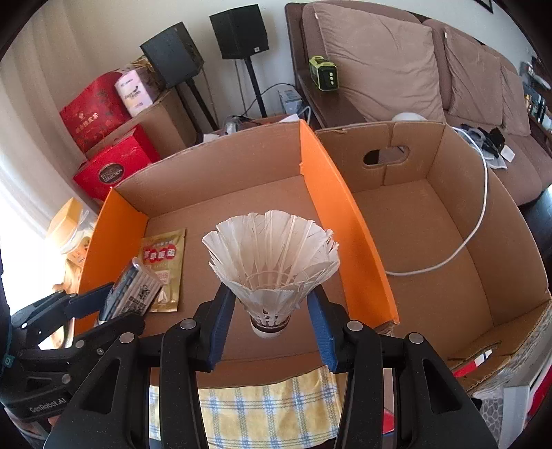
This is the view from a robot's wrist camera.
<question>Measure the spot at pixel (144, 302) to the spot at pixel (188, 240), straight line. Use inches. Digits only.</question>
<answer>6.7</answer>
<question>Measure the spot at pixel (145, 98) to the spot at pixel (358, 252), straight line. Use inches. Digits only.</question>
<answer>30.0</answer>
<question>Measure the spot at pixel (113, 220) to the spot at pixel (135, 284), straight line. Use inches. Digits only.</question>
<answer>7.9</answer>
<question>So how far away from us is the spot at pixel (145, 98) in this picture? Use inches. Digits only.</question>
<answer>20.5</answer>
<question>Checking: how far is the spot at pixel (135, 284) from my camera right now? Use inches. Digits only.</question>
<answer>4.4</answer>
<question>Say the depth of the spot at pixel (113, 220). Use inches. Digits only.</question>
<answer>9.6</answer>
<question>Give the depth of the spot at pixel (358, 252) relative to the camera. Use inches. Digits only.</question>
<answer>5.8</answer>
